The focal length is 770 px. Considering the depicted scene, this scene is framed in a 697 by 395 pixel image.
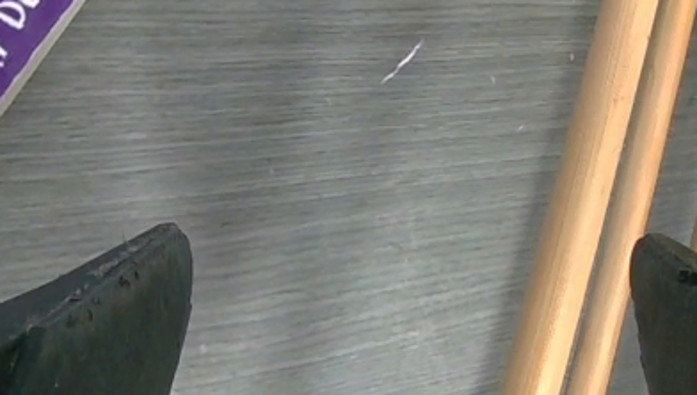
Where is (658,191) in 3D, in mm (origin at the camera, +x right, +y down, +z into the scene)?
(149, -3, 355)

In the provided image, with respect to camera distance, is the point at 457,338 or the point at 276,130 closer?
the point at 276,130

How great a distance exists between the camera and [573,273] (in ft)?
0.63

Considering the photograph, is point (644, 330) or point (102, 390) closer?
point (102, 390)

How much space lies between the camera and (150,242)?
0.13 metres

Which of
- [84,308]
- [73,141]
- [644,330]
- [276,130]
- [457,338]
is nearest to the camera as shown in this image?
[84,308]

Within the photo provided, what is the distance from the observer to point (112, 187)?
27.7 cm

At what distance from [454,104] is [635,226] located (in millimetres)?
89

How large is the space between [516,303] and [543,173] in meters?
0.06

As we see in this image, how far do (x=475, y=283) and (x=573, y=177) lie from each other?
136 millimetres

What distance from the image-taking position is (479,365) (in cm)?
32.6

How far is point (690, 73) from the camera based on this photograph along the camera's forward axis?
14.23 inches

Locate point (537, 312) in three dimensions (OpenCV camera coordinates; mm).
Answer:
(48, 29, 193)

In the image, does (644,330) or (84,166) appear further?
(84,166)

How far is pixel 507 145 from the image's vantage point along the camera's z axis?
1.075 ft

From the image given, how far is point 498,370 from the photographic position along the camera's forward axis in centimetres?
32.9

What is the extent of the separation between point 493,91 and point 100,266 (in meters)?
0.23

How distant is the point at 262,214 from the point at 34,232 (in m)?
0.08

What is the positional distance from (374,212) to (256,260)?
1.96 inches

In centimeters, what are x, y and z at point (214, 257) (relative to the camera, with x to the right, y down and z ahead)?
(-4.8, 2.1, 28.9)

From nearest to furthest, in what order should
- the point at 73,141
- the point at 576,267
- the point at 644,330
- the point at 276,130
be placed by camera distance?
the point at 644,330 < the point at 576,267 < the point at 73,141 < the point at 276,130

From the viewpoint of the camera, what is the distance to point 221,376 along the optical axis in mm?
291

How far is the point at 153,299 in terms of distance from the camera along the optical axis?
0.13 metres
